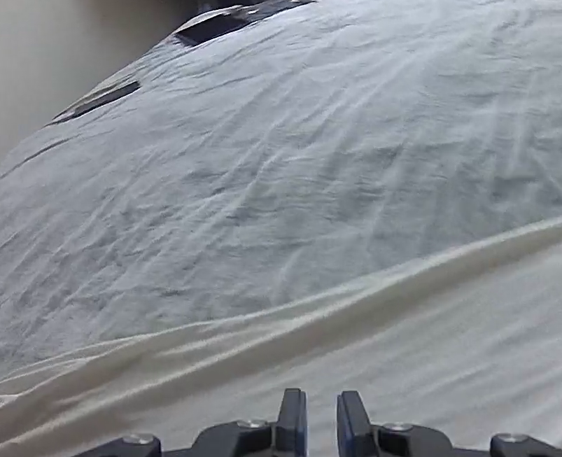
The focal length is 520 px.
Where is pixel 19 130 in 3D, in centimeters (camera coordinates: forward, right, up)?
(173.2, -96.5, 37.6)

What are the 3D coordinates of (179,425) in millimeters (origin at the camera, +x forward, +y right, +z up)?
(240, -51, -95)

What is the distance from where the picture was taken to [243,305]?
1.032ft

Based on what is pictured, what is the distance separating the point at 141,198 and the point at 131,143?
235mm

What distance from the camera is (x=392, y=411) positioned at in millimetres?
210

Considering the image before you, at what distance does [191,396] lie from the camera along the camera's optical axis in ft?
0.836

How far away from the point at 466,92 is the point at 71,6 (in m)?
1.965

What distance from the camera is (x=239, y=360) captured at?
0.261 metres

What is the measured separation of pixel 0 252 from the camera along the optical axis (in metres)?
0.548

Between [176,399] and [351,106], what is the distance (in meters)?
0.382

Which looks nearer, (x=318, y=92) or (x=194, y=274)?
(x=194, y=274)

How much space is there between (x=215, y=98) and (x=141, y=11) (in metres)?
1.843

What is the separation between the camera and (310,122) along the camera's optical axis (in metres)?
0.539

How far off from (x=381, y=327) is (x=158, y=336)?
128mm

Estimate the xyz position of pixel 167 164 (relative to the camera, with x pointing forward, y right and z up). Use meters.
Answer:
(0.573, -0.127, 0.072)

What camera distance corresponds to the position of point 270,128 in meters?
0.566

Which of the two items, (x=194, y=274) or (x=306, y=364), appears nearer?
(x=306, y=364)

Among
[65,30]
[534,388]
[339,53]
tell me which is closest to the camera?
[534,388]

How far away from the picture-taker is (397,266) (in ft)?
0.978

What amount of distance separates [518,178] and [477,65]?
0.896ft

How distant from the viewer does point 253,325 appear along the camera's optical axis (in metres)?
0.284

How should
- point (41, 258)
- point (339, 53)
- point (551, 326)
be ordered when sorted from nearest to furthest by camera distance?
point (551, 326)
point (41, 258)
point (339, 53)

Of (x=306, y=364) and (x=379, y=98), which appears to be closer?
(x=306, y=364)
